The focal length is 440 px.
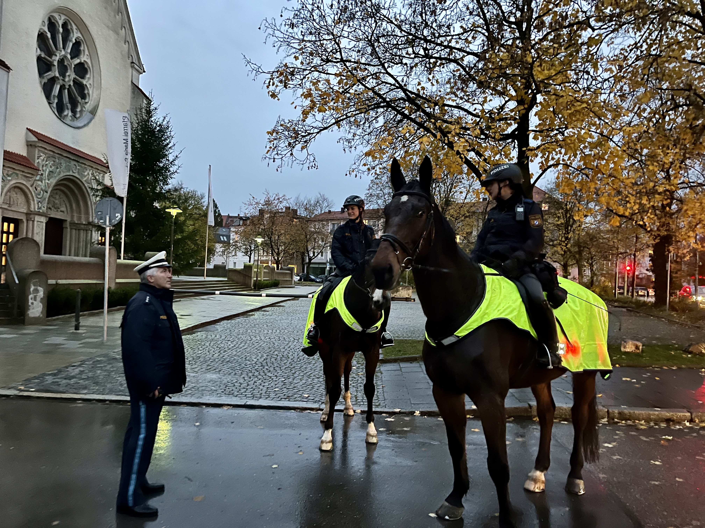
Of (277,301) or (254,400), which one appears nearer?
(254,400)

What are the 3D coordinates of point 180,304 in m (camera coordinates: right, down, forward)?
(-8.00, 1.89, 20.62)

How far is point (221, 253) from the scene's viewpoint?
71438 millimetres

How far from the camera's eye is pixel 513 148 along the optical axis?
1088 cm

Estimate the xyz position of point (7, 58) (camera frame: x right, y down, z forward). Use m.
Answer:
(-15.57, -9.26, 19.97)

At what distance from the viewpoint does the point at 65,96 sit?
23922 millimetres

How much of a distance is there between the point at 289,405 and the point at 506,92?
7.35m

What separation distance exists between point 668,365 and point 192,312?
15.4 m

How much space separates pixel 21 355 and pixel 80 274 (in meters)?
8.99

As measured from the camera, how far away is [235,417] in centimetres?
593

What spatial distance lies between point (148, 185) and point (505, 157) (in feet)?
67.0

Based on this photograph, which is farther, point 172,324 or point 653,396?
point 653,396

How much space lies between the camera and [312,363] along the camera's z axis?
941 cm

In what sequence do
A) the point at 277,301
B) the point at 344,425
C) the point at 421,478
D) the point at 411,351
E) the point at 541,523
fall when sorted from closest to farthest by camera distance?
1. the point at 541,523
2. the point at 421,478
3. the point at 344,425
4. the point at 411,351
5. the point at 277,301

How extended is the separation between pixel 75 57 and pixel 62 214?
9110mm

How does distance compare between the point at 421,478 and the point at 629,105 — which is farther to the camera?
the point at 629,105

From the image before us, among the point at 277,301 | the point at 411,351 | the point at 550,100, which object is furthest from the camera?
the point at 277,301

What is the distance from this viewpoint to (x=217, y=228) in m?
61.5

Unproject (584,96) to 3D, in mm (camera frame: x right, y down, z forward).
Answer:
(4560, -3302, 8703)

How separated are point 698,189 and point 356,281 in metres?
19.7

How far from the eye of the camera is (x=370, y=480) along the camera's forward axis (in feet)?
13.4

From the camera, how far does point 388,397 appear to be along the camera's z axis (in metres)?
6.89

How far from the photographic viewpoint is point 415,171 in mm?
25297
